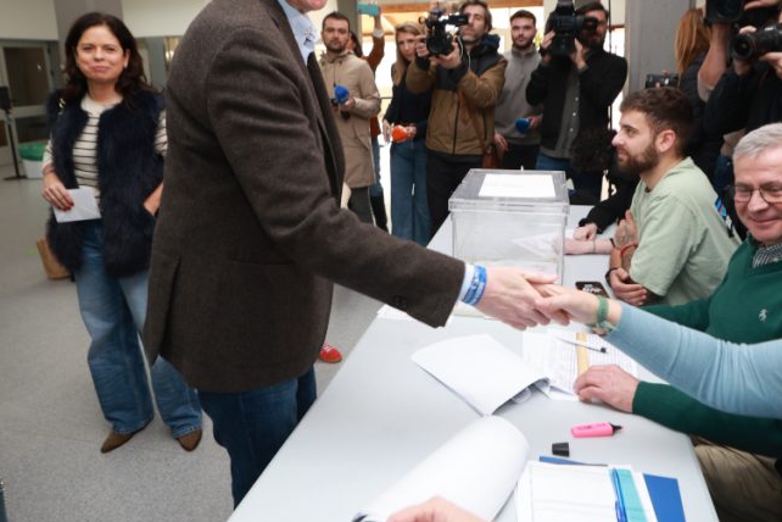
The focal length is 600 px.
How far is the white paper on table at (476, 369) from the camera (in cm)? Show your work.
Endpoints: (411, 357), (542, 377)
True size ≈ 26.3 cm
Size in pixels = sqrt((542 - 411)^2 + (377 - 357)^2) = 133 px
Depth = focal length * true size / size in pixels = 600 * 26.3 / 133 = 118.6 cm
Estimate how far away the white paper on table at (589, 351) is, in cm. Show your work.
Endpoints: (522, 334), (661, 381)
True size ≈ 31.1 cm
Size in pixels = sqrt((661 - 522)^2 + (381 - 334)^2) = 147 px
Depth = focal length * true size / size in pixels = 600 * 31.1 / 147 = 126.9 cm
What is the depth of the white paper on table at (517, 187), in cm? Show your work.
Endpoints: (479, 188), (555, 189)
True size ≈ 24.9 cm
Size in pixels = sqrt((555 - 479)^2 + (189 - 188)^2) = 76 px
Depth = focal length * true size / size in pixels = 600 * 24.9 / 76 = 196.6 cm
